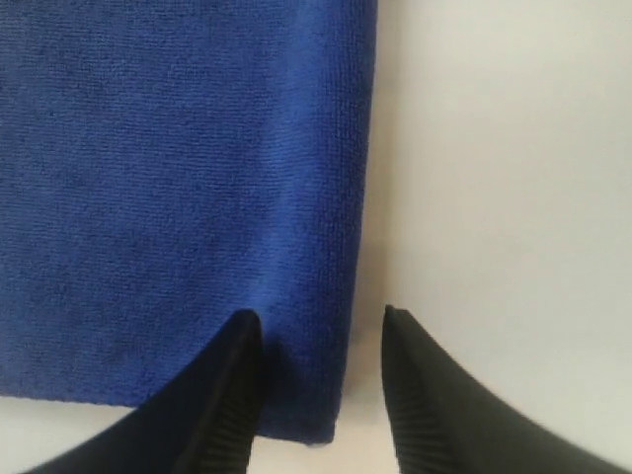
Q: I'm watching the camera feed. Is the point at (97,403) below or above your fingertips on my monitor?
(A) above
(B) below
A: B
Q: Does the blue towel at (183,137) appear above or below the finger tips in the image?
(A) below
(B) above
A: B
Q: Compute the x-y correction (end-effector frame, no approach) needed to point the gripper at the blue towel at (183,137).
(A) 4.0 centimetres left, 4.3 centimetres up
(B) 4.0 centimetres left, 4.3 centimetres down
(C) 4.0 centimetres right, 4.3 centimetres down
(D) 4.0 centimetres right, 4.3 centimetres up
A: A
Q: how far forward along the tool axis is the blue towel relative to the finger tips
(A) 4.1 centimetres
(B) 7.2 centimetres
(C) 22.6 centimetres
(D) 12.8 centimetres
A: A
